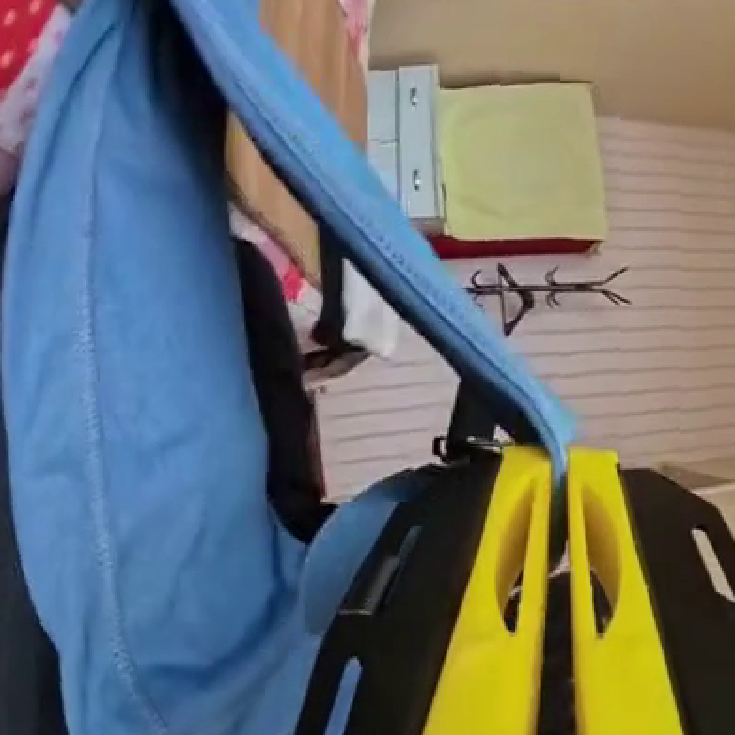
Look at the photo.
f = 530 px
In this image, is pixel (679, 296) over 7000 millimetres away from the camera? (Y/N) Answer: N
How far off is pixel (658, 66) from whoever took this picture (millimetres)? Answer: 2531 millimetres
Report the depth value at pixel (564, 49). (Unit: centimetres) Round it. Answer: 251 centimetres
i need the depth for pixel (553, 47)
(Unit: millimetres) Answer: 2512 millimetres
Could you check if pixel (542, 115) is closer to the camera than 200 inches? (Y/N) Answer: Y
